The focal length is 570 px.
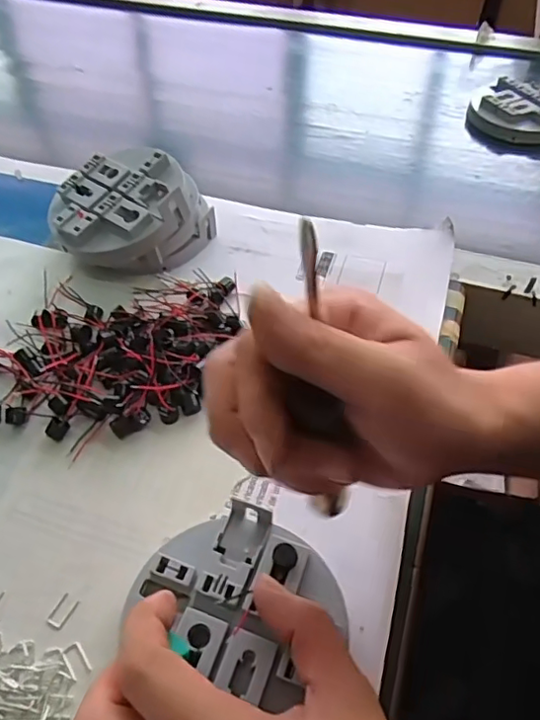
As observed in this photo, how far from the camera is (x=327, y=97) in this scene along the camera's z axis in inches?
36.65

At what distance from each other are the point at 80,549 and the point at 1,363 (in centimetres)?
14.2

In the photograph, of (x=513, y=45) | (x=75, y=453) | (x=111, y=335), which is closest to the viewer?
(x=75, y=453)

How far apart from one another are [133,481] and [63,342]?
11.4cm

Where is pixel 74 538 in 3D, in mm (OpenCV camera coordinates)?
(-104, 95, 302)

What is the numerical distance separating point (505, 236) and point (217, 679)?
1288 mm

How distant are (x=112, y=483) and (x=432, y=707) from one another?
24.8cm

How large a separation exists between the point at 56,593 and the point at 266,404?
0.17 m

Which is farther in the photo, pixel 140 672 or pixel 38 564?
pixel 38 564

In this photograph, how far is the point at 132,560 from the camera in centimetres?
29.3

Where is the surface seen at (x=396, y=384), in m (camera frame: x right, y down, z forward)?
(0.044, 0.009, 0.200)

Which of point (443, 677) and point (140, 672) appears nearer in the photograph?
point (140, 672)

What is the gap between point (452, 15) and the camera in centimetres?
192.8

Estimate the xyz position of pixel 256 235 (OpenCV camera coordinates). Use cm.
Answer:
(-1.1, -10.1, 46.3)

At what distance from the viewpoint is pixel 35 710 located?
0.25m

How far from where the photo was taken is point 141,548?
0.971 feet

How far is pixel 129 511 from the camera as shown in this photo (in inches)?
12.20

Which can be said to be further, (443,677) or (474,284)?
(474,284)

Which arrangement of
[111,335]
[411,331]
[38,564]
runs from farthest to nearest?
[111,335], [38,564], [411,331]

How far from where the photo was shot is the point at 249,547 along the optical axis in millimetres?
290

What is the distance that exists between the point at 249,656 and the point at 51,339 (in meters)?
0.23

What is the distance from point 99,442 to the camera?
338mm

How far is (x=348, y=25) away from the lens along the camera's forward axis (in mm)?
746
